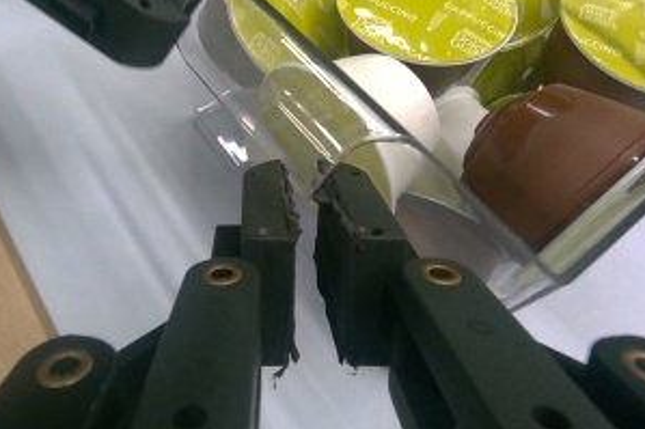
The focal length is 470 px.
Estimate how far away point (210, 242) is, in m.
0.186
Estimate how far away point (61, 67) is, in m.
0.236
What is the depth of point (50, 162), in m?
0.204
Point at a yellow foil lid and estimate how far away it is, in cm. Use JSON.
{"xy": [423, 3], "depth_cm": 13.8}
